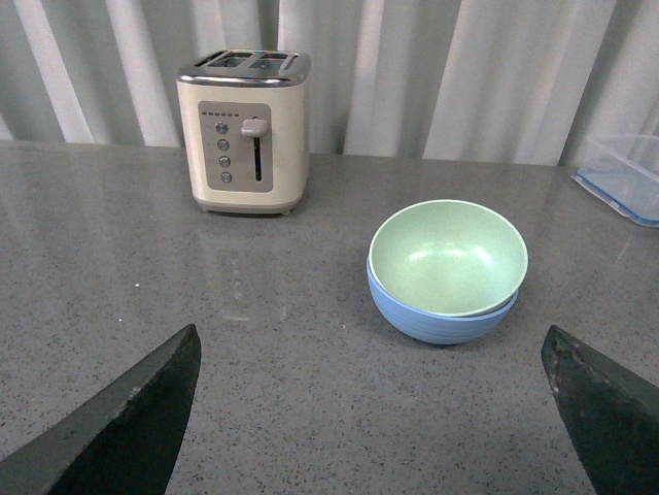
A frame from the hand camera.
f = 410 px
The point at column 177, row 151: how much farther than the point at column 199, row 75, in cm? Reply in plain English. About 34.1 cm.
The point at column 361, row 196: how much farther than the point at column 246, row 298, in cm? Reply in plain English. About 22.1 cm.
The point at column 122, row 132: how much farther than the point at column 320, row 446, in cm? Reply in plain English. About 52.0 cm.
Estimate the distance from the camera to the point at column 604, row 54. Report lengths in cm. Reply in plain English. Maybe 69.0 cm.
